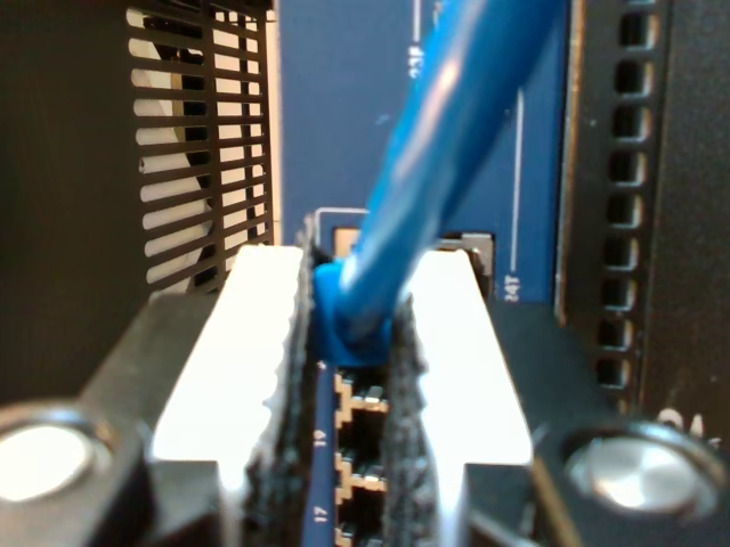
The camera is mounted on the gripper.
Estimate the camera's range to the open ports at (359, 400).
approx. 0.116 m
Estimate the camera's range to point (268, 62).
approx. 0.505 m
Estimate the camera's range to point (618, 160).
approx. 0.095 m
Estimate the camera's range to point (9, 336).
approx. 0.264 m
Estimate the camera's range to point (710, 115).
approx. 0.090 m
